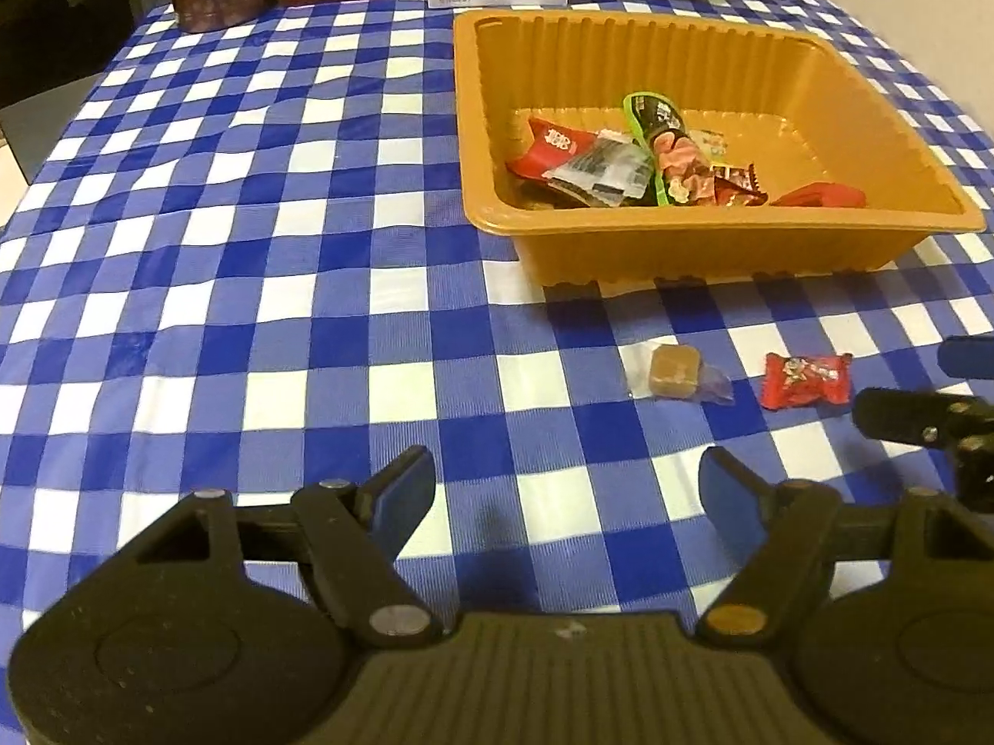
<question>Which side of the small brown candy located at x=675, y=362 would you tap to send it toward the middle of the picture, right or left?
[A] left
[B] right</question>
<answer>B</answer>
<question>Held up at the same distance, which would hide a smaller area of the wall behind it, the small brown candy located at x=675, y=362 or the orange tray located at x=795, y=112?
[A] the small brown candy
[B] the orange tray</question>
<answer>A</answer>
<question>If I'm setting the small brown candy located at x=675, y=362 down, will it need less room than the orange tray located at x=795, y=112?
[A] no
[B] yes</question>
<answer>B</answer>
